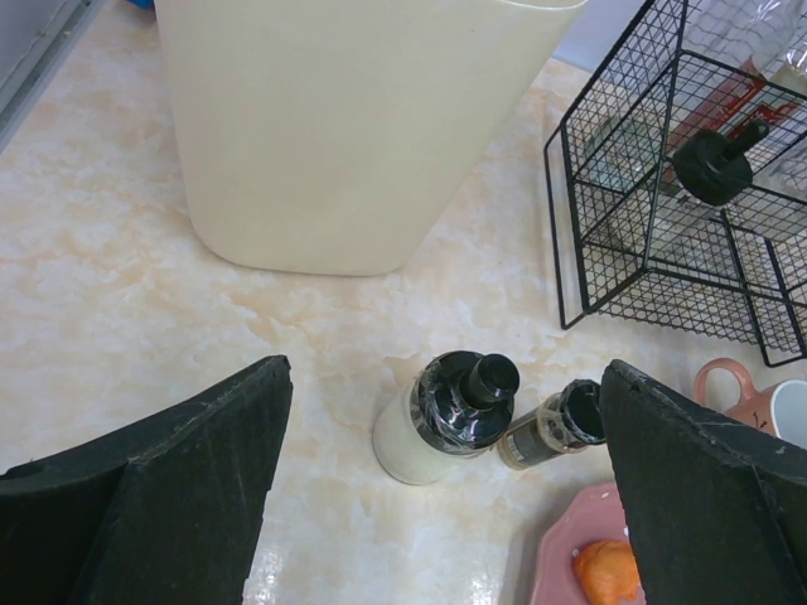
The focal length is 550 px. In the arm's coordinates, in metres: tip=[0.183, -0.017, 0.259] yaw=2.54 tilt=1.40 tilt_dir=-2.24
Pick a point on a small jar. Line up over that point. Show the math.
Small jar: pixel (555, 431)
Where the gripper would land: (313, 512)
Offset right in the image ≈ 0.135 m
Offset up in the image ≈ 0.043 m
Image right, in the arm's axes = (cos(yaw), sin(yaw)) = (cos(2.54), sin(2.54)) = (-0.824, 0.566)
Image up, in the arm's axes = (-sin(yaw), cos(yaw)) = (-0.566, -0.824)
Move = offset right × image right + offset up × image up = 0.135 × (-0.824, 0.566) + 0.043 × (-0.566, -0.824) = (-0.136, 0.041) m
Goal = tip + move = (0.183, -0.017) + (-0.136, 0.041) = (0.047, 0.024) m
Length of the move = √((-0.136)² + 0.041²) = 0.142 m
Lined up to begin with (within 0.02 m)? 0.142 ≥ 0.02, so no
